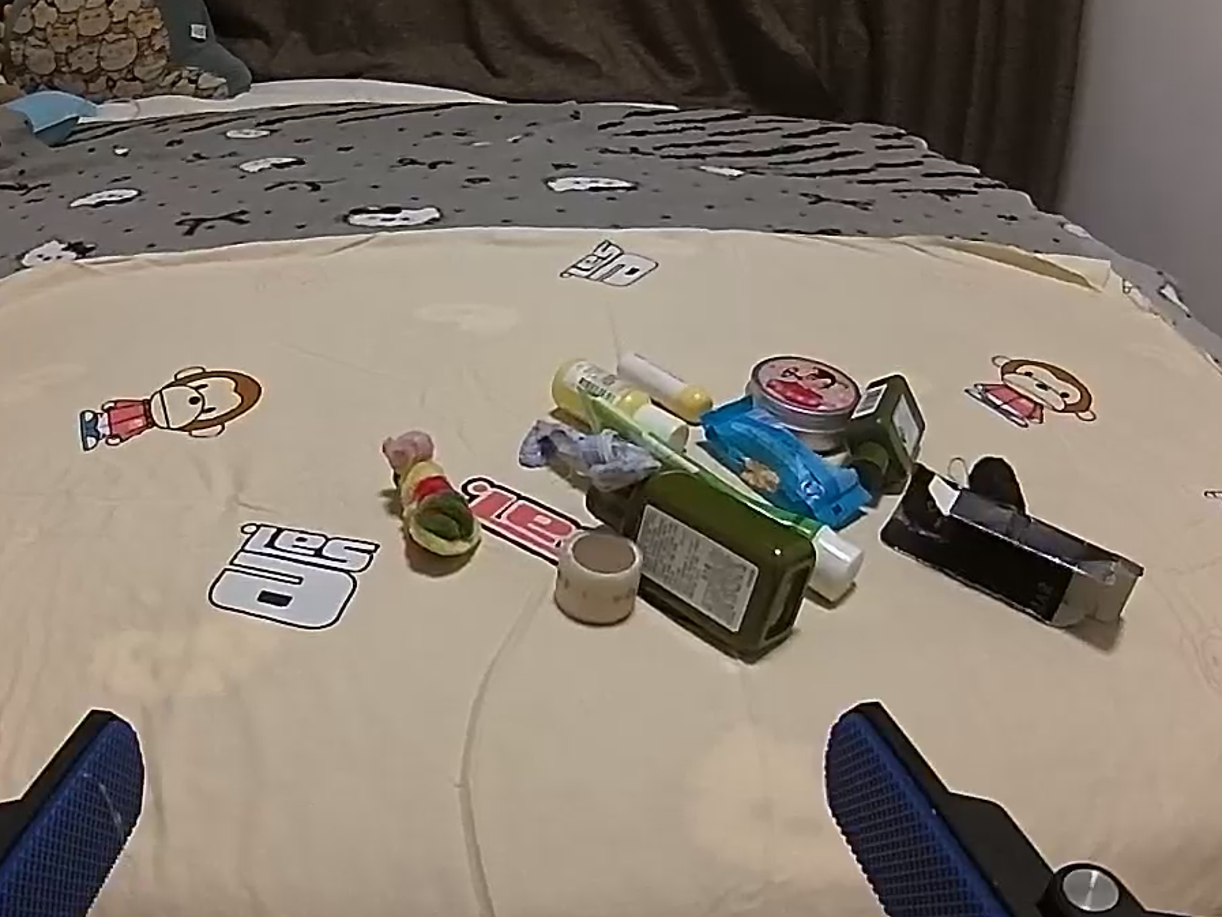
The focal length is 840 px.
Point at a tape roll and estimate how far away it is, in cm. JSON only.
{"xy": [597, 578], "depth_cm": 33.2}
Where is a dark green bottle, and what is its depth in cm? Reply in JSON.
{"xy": [713, 566], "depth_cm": 32.1}
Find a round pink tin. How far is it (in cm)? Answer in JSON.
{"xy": [801, 393], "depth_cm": 45.4}
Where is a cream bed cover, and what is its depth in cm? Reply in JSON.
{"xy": [354, 827], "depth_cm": 26.5}
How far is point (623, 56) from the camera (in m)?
1.53
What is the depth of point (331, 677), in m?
0.32
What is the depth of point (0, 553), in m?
0.38
